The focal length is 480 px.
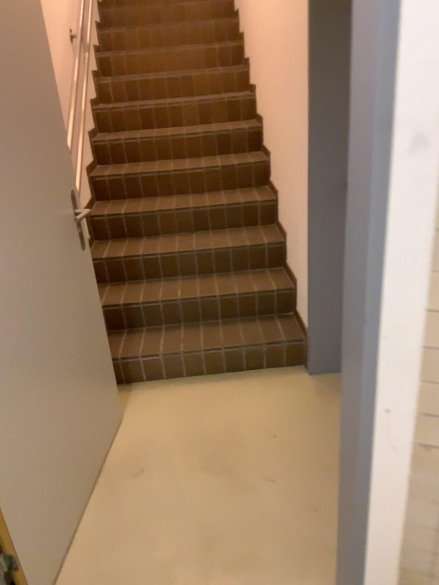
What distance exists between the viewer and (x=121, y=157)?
3.31 m

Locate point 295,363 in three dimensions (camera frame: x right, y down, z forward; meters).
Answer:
(0.40, 0.40, 2.51)

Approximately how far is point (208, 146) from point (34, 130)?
1.94 meters

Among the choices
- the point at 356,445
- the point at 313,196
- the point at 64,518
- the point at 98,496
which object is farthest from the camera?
the point at 313,196

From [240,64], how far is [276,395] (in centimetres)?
280

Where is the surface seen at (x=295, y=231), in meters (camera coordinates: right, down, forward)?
(0.39, -0.28, 2.47)

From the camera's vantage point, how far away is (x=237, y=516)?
5.59 feet

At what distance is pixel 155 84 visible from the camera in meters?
3.68

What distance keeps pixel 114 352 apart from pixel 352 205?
1.86 meters

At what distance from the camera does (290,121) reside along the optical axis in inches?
89.4

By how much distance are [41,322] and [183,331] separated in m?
1.16

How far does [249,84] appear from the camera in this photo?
3645 millimetres

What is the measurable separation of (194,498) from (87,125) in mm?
2306

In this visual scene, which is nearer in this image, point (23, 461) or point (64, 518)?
point (23, 461)

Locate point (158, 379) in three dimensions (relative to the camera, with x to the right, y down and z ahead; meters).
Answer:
(-0.31, 0.48, 2.47)

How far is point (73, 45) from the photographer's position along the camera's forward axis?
10.1 feet

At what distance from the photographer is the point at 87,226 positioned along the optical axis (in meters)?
2.98

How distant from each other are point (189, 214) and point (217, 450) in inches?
59.3

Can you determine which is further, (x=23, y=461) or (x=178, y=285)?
(x=178, y=285)

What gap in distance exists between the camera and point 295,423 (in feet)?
6.95

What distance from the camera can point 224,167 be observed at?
10.5ft

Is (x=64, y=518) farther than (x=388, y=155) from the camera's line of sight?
Yes

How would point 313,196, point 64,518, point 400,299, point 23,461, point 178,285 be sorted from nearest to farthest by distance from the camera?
point 400,299 → point 23,461 → point 64,518 → point 313,196 → point 178,285
